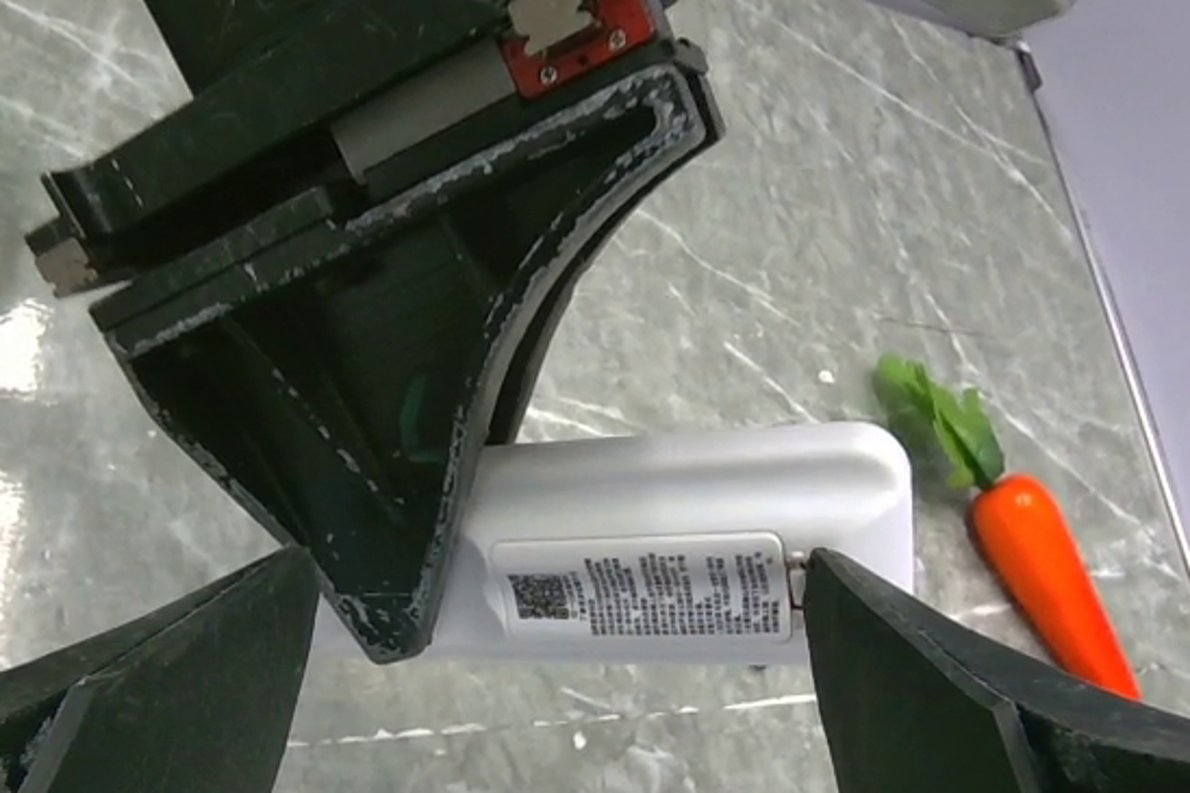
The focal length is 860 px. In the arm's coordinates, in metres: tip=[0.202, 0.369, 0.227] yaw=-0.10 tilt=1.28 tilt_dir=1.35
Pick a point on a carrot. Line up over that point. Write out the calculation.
Carrot: at (1017, 524)
Spot straight below the gripper: (522, 594)
Error right in the image ≈ 0.343 m
Error up in the image ≈ 0.112 m
Image right, in the arm's axes = (cos(yaw), sin(yaw)) = (cos(-0.10), sin(-0.10)) = (0.995, -0.100)
Image up, in the arm's axes = (-sin(yaw), cos(yaw)) = (0.100, 0.995)
Move = error right · image right + error up · image up = 0.343 · (0.995, -0.100) + 0.112 · (0.100, 0.995) = (0.352, 0.077) m
New position = tip + move = (0.202, 0.369) + (0.352, 0.077) = (0.554, 0.446) m
Distance to move = √(0.352² + 0.077²) = 0.360 m
Lined up before the move (within 0.02 m)? 0.360 ≥ 0.02, so no
